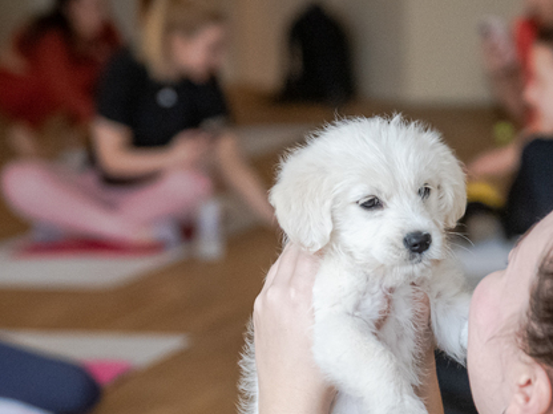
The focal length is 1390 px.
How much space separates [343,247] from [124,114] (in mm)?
4358

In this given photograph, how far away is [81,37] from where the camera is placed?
6.77 meters

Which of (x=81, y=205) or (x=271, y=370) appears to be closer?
(x=271, y=370)

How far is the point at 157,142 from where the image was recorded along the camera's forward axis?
226 inches

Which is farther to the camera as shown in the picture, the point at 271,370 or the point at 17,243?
the point at 17,243

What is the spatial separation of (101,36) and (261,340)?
18.6ft

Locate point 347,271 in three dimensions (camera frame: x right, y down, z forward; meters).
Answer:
(0.07, 0.06, 1.36)

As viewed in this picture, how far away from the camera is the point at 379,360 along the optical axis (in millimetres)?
1274

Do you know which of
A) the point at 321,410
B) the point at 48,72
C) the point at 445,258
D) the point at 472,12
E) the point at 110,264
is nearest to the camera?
the point at 321,410

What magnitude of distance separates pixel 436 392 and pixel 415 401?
4.0 inches

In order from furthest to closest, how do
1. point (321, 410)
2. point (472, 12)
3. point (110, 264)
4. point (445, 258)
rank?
point (472, 12) > point (110, 264) > point (445, 258) > point (321, 410)

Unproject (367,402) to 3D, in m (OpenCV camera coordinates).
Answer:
(0.08, 0.18, 1.28)

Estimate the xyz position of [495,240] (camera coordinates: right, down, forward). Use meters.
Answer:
(0.78, 0.12, 4.88)

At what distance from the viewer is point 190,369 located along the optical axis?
3.90m

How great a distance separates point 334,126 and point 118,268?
393 centimetres

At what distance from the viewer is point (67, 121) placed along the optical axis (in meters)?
7.49

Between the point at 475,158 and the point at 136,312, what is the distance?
10.1ft

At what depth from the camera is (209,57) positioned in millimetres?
5496

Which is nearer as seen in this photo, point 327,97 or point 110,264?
point 110,264

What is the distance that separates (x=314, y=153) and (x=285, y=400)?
0.31 meters

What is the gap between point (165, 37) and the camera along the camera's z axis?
17.9ft

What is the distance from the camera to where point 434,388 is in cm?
140

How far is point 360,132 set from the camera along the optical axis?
4.68 feet
